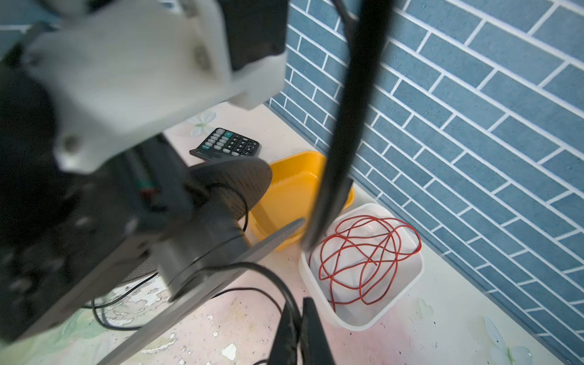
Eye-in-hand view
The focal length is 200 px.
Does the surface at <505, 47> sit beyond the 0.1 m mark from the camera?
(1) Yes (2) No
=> (1)
